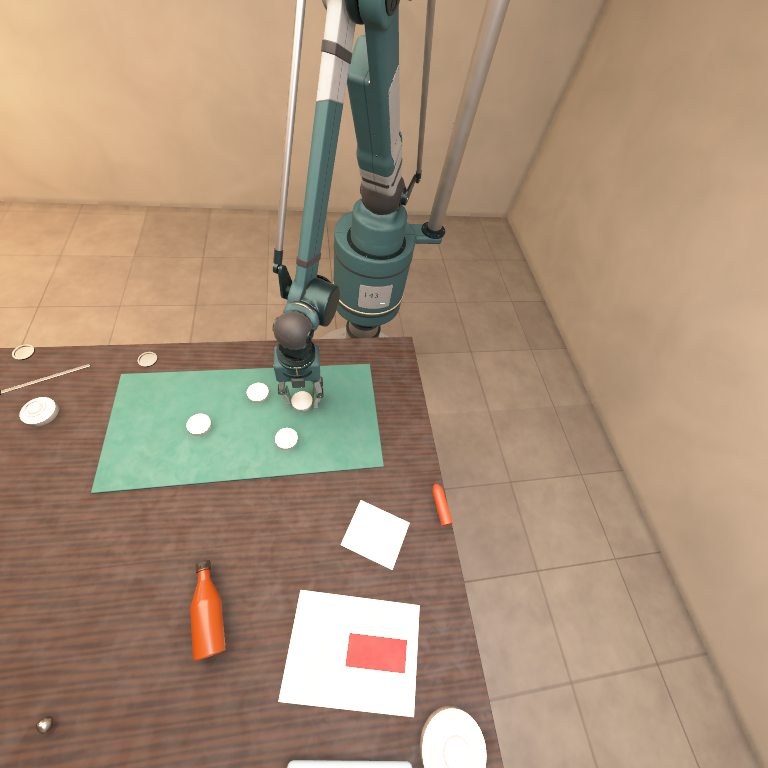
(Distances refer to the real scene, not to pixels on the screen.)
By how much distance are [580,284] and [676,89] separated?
921mm

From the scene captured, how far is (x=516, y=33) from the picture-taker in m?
1.998

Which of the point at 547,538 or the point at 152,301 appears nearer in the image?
the point at 547,538

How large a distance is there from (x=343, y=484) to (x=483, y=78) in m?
1.118

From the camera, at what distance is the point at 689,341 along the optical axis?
5.234ft

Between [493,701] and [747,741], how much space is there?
101.8cm

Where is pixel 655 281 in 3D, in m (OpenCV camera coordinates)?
(1.270, -0.479, 1.739)

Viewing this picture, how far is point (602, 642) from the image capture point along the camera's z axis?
155.5 centimetres

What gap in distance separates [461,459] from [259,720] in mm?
1351

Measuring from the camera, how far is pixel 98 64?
6.172 feet

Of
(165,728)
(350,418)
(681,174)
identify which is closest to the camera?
(165,728)

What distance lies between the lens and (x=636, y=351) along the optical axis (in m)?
1.861

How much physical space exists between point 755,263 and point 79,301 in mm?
3131

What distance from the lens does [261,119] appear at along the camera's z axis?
2185 mm

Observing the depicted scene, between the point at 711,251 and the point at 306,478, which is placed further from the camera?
the point at 711,251

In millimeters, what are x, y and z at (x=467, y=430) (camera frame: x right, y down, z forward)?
(445, 248, 1980)

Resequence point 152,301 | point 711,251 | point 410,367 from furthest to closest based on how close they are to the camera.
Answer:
point 152,301
point 711,251
point 410,367

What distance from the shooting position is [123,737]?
69.9cm

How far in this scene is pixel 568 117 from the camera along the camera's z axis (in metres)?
2.254

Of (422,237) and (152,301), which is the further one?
(152,301)

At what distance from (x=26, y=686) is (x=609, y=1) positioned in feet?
11.070

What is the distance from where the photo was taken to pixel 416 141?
240.9cm

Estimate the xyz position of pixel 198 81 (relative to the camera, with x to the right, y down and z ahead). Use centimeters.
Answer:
(-99.4, -162.2, 199.4)
